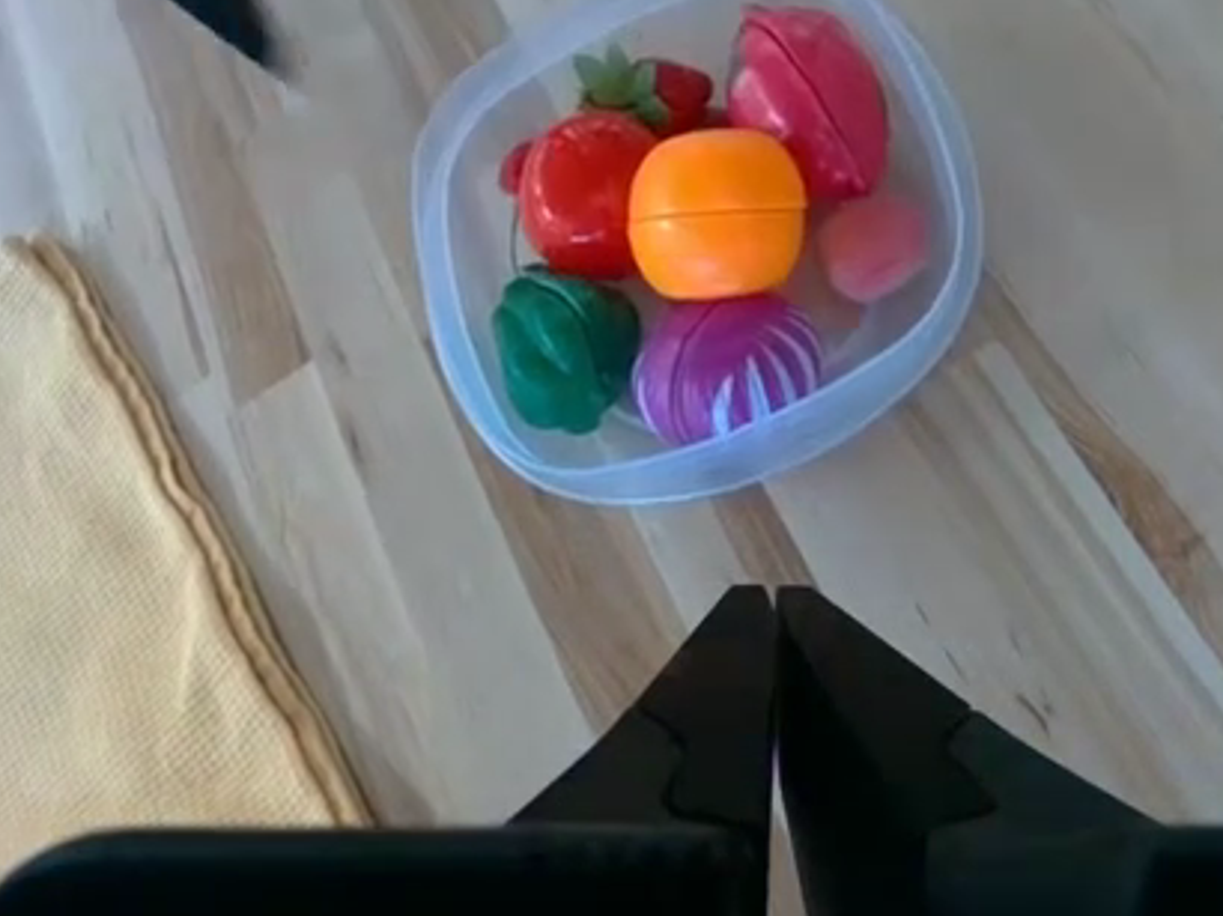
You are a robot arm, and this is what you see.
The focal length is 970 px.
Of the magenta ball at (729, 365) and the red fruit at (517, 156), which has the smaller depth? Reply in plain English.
In this photo, of the magenta ball at (729, 365) and the red fruit at (517, 156), the one closer to the camera is the magenta ball.
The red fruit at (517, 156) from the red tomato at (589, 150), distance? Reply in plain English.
The estimated distance from the red tomato at (589, 150) to the red fruit at (517, 156) is 3.9 cm.
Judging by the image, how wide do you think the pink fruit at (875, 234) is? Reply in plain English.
The true width of the pink fruit at (875, 234) is 3.3 cm.
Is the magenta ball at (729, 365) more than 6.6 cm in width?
No
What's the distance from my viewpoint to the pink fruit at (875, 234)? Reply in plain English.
The image puts the pink fruit at (875, 234) at a depth of 28.6 cm.
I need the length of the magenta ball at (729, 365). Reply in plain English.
In real life, the magenta ball at (729, 365) is about 5.7 cm long.
